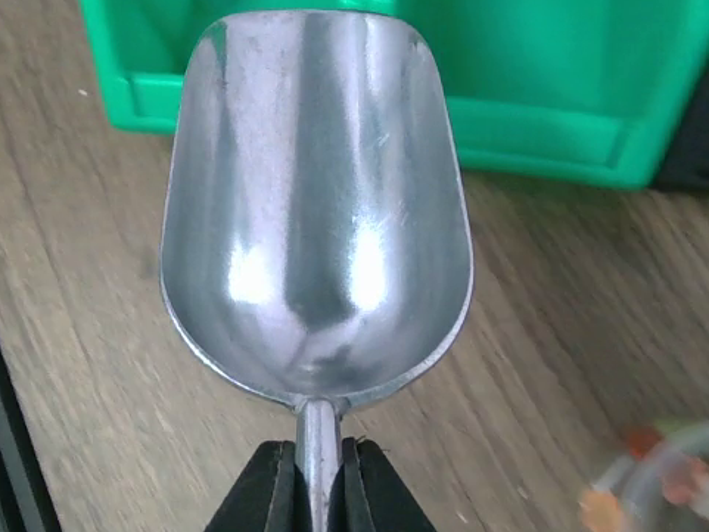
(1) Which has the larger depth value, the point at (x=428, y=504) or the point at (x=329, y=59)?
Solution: The more distant is the point at (x=428, y=504).
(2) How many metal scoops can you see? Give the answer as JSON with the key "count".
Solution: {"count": 1}
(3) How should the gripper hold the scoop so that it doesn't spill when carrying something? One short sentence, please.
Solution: Grip the handle firmly and keep the bowl level with its open side facing up.
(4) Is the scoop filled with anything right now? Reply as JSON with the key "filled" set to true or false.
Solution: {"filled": false}
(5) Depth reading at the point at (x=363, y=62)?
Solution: Looks like 13.1 cm.
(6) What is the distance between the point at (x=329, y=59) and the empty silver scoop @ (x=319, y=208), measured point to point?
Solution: They're about 3.7 cm apart.
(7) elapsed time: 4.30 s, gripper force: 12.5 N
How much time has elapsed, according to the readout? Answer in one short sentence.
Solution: The elapsed time is 4.30 s.
